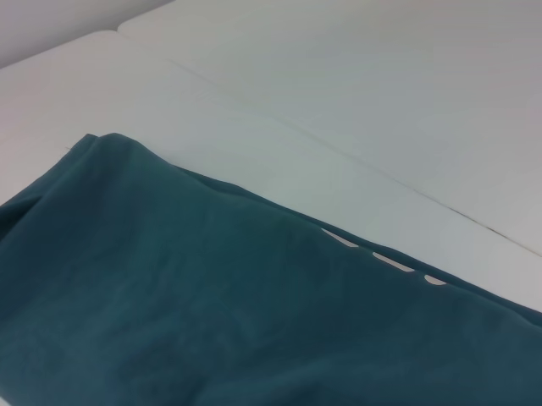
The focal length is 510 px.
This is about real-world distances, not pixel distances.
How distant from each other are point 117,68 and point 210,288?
0.394 meters

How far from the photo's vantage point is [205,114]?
546 millimetres

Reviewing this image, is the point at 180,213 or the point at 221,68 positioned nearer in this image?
the point at 180,213

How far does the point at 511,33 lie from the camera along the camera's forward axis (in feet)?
2.019

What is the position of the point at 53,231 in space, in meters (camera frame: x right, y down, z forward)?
(-0.169, 0.020, 0.393)

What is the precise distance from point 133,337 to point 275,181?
0.182 m

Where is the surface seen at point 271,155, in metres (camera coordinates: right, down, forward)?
(-0.004, -0.046, 0.479)

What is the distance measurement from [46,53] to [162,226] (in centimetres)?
41.6

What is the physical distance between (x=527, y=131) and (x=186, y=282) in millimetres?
333

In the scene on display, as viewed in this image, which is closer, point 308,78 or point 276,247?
point 276,247

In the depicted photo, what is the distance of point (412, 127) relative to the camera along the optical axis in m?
0.492

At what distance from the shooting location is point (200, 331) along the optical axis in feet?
1.087

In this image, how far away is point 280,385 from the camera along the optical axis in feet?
0.982

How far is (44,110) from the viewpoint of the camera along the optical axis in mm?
576

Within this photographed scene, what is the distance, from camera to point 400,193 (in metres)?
0.422

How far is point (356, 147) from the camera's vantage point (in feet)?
1.560

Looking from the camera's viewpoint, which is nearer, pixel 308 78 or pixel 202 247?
pixel 202 247
